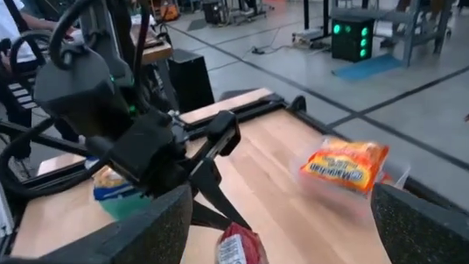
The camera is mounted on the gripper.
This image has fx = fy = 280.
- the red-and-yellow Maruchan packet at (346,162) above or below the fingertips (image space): Above
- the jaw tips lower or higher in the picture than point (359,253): Higher
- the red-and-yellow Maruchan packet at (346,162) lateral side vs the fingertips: Right
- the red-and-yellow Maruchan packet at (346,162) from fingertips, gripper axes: 14.9 cm to the right; 13.5 cm down; 35.8 cm forward
